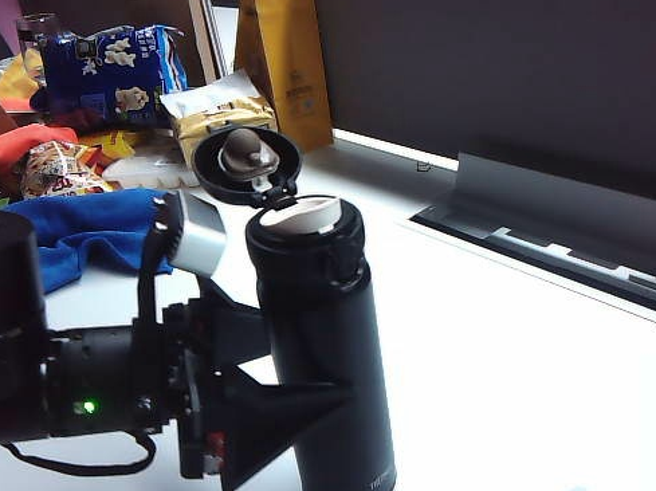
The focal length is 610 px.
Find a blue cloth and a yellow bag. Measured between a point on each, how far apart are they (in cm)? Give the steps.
Blue cloth: pixel (79, 224), depth ≈ 74.7 cm
Yellow bag: pixel (283, 44), depth ≈ 87.4 cm
Offset in the image plane ≈ 35.4 cm
Depth offset = 87.4 - 74.7 = 12.7 cm
Distance = sqrt(offset in the image plane^2 + depth offset^2) = sqrt(35.4^2 + 12.7^2) = 37.6 cm
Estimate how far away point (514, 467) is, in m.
0.412
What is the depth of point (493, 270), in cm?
62.0
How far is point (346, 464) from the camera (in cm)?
36.8
